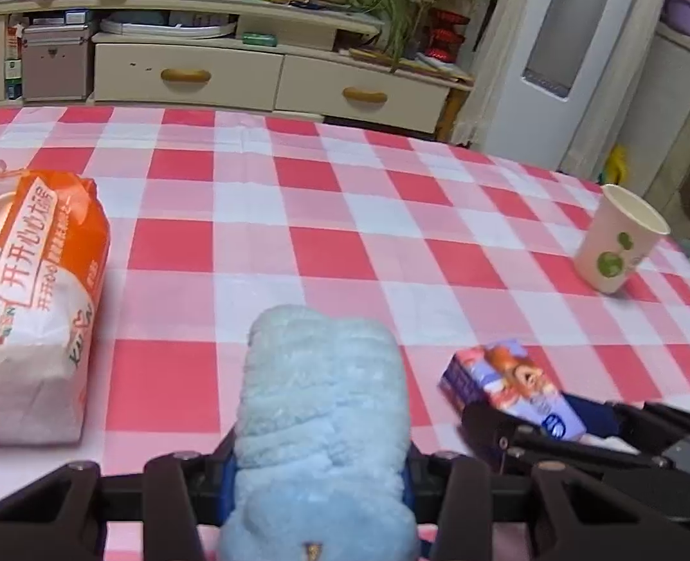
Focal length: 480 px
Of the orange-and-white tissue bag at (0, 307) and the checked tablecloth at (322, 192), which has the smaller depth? the orange-and-white tissue bag
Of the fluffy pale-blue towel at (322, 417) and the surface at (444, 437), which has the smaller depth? the fluffy pale-blue towel at (322, 417)
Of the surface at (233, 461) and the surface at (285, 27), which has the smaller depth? the surface at (233, 461)
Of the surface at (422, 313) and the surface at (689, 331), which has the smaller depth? the surface at (422, 313)
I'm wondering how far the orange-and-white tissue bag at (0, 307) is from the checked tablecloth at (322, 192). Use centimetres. roughly 27.4 centimeters
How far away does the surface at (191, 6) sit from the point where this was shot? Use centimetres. I'd say 107.5 centimeters.
